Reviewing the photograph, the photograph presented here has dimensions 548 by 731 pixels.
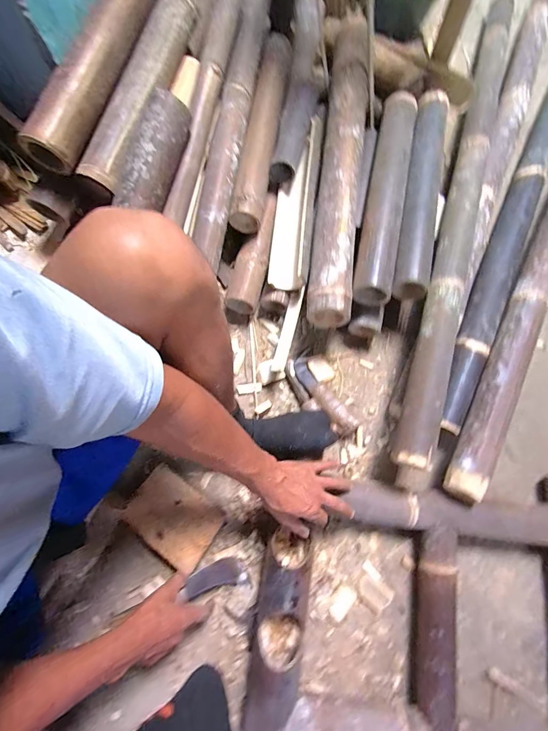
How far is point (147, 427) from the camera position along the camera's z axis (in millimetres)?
336

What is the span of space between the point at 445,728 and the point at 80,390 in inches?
27.91

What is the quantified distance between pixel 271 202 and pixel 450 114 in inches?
19.62

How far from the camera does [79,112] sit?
1.873ft

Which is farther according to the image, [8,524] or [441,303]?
[441,303]

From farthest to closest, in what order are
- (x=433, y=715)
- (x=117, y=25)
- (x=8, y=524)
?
1. (x=117, y=25)
2. (x=433, y=715)
3. (x=8, y=524)

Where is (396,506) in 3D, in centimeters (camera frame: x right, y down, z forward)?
(21.4, 24.6, 57.4)

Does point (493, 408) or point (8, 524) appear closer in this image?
point (8, 524)

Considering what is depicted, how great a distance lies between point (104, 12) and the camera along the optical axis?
0.561 meters

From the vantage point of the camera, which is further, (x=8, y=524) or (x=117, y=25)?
(x=117, y=25)

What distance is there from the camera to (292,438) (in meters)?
0.567

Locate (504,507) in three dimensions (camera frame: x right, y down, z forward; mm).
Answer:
(401, 246, 567)

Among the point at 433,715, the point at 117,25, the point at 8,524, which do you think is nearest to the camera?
the point at 8,524

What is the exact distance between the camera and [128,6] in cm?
61.1

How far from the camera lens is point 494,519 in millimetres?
560

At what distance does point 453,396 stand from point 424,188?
44.2 cm

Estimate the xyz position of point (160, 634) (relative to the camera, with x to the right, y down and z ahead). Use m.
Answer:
(-0.157, 0.372, 0.464)

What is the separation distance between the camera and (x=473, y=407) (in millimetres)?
614

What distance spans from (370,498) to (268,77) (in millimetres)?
920

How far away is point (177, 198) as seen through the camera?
2.164ft

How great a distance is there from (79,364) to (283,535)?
514 mm

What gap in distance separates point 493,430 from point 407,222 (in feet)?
1.416

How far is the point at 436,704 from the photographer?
1.662 ft
